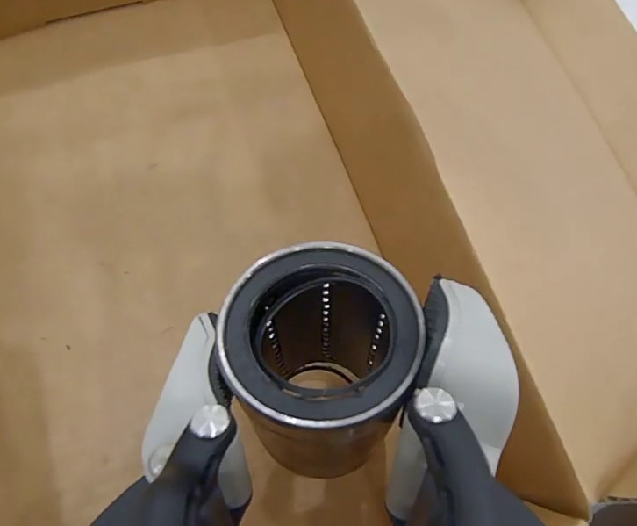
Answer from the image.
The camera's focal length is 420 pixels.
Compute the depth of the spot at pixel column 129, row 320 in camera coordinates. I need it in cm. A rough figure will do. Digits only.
19
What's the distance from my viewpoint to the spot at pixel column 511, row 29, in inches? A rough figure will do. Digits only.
11
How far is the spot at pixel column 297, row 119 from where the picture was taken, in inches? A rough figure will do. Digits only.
9
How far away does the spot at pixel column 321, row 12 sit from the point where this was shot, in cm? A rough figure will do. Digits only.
21
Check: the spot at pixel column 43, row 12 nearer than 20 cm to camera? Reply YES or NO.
NO.
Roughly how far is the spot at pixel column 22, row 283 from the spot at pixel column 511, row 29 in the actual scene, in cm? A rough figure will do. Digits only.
31
